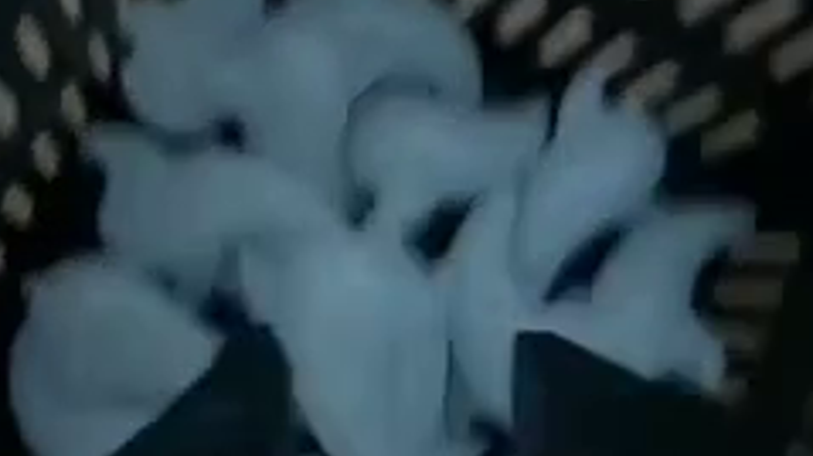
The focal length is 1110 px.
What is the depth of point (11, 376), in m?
0.135
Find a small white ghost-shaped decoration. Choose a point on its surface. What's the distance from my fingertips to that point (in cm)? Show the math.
Where the fingertips would meet: pixel (429, 393), depth ≈ 11.0 cm
Small white ghost-shaped decoration: pixel (110, 355), depth ≈ 13.5 cm
Forward = object depth − fingertip depth = 13.5 − 11.0 = 2.5 cm
Right of the fingertips ≈ -3.7 cm
Down from the fingertips ≈ 0.0 cm
Straight-line distance = √(forward² + right² + down²) = √(2.5² + (-3.7)² + 0.0²) = 4.5 cm
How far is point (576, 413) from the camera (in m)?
0.087
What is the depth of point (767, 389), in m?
0.148
